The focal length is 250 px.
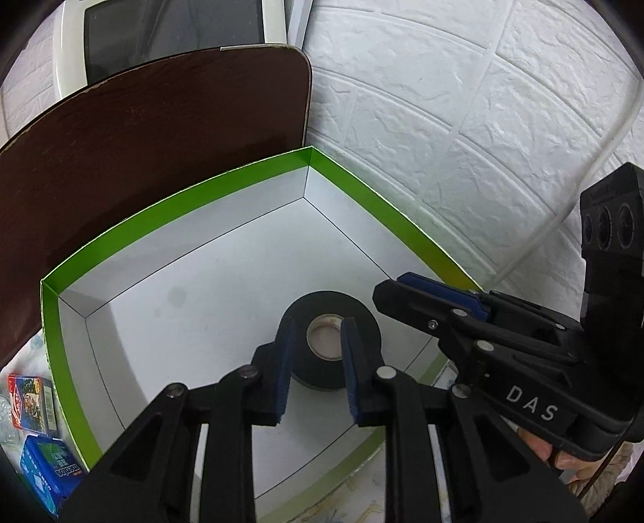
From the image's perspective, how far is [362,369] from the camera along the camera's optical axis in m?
0.08

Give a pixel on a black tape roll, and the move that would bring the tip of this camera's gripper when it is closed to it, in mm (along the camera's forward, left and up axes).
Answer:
(322, 314), offset (49, 0, -3)

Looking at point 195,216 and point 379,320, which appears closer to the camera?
point 195,216

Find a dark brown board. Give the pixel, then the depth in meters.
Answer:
(141, 132), 0.115 meters

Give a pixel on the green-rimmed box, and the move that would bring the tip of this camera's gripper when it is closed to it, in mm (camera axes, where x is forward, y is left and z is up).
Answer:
(194, 196), offset (40, 102, 87)

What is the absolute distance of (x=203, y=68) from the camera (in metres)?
0.11

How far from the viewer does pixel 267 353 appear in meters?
0.09

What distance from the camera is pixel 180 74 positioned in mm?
106

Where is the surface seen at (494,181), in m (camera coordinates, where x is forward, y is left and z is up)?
(0.150, -0.132, 0.063)

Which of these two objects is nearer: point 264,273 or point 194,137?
point 194,137

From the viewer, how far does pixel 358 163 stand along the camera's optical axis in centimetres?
24.0

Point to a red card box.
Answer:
(28, 398)

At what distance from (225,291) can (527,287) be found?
0.877 ft

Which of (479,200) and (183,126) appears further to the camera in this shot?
(479,200)

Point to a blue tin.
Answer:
[48, 471]

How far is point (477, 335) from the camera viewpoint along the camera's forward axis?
80mm

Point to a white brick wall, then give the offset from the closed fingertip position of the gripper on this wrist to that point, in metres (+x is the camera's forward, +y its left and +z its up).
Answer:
(443, 120), offset (0.023, -0.095, 0.147)

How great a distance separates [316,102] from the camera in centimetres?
22.9

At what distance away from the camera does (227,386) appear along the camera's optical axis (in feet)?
0.23

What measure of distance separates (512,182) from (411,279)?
0.12 meters

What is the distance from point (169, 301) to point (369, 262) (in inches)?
7.49

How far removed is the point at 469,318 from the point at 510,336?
0.02 metres

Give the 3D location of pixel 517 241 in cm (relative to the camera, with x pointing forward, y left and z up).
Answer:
(15.7, -16.0, 1.7)
